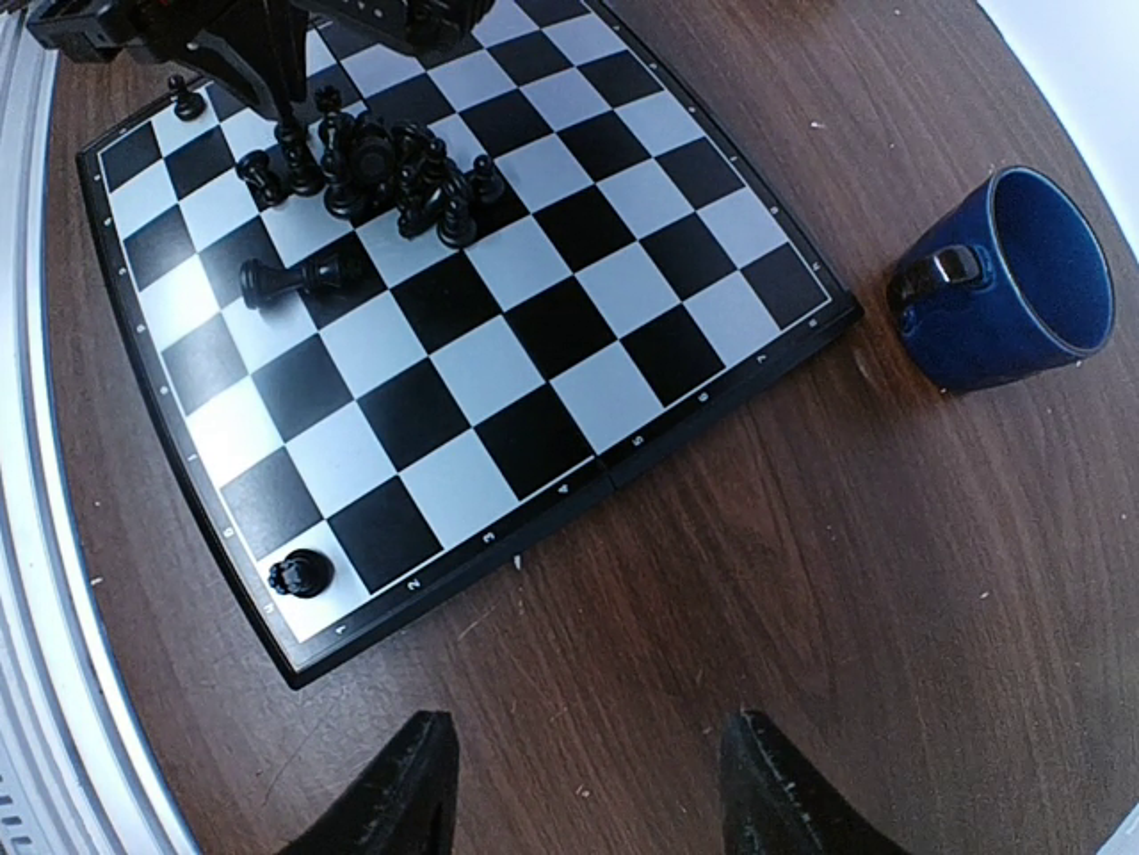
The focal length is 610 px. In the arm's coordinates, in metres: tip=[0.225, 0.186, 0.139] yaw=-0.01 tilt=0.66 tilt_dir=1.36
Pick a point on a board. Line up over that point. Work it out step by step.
Board: pixel (410, 426)
Where the gripper would land: (535, 647)
Offset right in the picture ≈ -0.046 m
Offset up in the picture ≈ 0.081 m
Picture right, in the arm's axes = (cos(yaw), sin(yaw)) = (cos(-0.01), sin(-0.01)) = (1.000, -0.010)
Picture up, in the arm's axes = (-sin(yaw), cos(yaw)) = (0.010, 1.000)
Move = offset right * picture right + offset up * picture up = -0.046 * (1.000, -0.010) + 0.081 * (0.010, 1.000) = (-0.045, 0.081) m
New position = tip + move = (0.225, 0.186) + (-0.045, 0.081) = (0.180, 0.267) m
Distance to move = sqrt((-0.045)^2 + 0.081^2) = 0.093 m
Lined up to begin with (within 0.02 m)? 0.093 >= 0.02, so no
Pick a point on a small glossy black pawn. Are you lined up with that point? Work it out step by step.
Small glossy black pawn: pixel (306, 570)
Where the gripper would land: (535, 647)
Offset right in the picture ≈ -0.081 m
Offset up in the picture ≈ 0.027 m
Picture right, in the arm's axes = (cos(yaw), sin(yaw)) = (cos(-0.01), sin(-0.01)) = (1.000, -0.010)
Picture up, in the arm's axes = (-sin(yaw), cos(yaw)) = (0.010, 1.000)
Move = offset right * picture right + offset up * picture up = -0.081 * (1.000, -0.010) + 0.027 * (0.010, 1.000) = (-0.081, 0.028) m
New position = tip + move = (0.225, 0.186) + (-0.081, 0.028) = (0.144, 0.214) m
Distance to move = sqrt((-0.081)^2 + 0.028^2) = 0.086 m
Lined up (within 0.02 m)? 0.086 >= 0.02, so no
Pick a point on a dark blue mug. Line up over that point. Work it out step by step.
Dark blue mug: pixel (1002, 294)
Where the gripper would land: (535, 647)
Offset right in the picture ≈ 0.174 m
Offset up in the picture ≈ 0.122 m
Picture right, in the arm's axes = (cos(yaw), sin(yaw)) = (cos(-0.01), sin(-0.01)) = (1.000, -0.010)
Picture up, in the arm's axes = (-sin(yaw), cos(yaw)) = (0.010, 1.000)
Move = offset right * picture right + offset up * picture up = 0.174 * (1.000, -0.010) + 0.122 * (0.010, 1.000) = (0.175, 0.120) m
New position = tip + move = (0.225, 0.186) + (0.175, 0.120) = (0.400, 0.306) m
Distance to move = sqrt(0.175^2 + 0.120^2) = 0.212 m
Lined up to begin with (within 0.02 m)? 0.212 >= 0.02, so no
